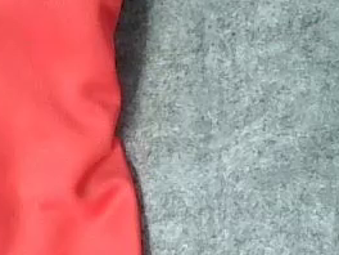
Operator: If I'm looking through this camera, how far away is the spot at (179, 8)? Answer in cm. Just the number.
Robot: 23.8
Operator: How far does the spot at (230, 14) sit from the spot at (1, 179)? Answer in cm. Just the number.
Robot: 10.7
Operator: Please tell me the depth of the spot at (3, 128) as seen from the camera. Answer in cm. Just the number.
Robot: 21.9
